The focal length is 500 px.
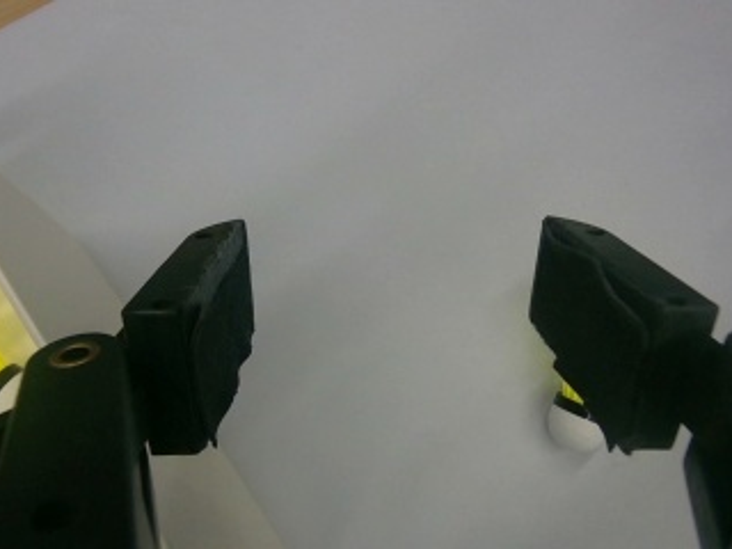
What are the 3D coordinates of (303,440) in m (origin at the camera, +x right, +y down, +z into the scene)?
(-0.031, 0.082, 0.245)

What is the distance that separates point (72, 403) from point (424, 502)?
0.701 feet

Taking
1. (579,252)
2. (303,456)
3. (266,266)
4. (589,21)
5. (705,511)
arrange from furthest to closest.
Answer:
(589,21) → (266,266) → (303,456) → (579,252) → (705,511)

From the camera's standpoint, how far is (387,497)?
0.788 ft

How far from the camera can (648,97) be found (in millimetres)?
326

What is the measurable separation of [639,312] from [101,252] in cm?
26.2

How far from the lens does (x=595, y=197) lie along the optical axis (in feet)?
0.983

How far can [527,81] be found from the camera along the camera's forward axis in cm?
32.1

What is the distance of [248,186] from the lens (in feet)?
0.927

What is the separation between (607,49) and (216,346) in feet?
1.163

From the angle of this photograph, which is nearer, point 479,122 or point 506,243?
point 506,243

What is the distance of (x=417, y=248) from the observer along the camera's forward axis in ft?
0.918

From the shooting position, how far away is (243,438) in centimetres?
24.3

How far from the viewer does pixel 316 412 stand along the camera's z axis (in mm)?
249

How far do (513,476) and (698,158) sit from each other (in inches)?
9.12

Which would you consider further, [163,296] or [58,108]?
[58,108]

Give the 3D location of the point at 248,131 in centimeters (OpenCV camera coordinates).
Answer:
(-7.0, -8.5, 29.3)
